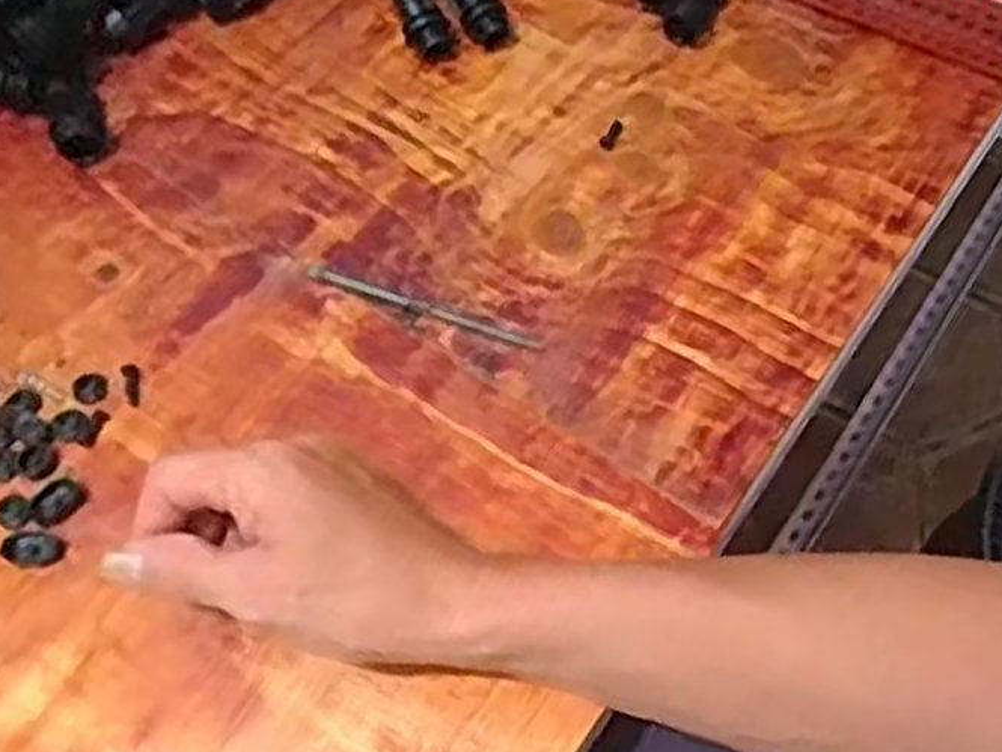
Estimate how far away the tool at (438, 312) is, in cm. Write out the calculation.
Opposite edges: (305, 272), (540, 347)
Physical size across the line of sight ≈ 11.4 cm
Apparent size = √((540 − 305)² + (347 − 272)²) = 247 px
Focal length ≈ 1110 px
Depth = focal length × physical size / apparent size = 1110 × 11.4 / 247 = 51.2 cm
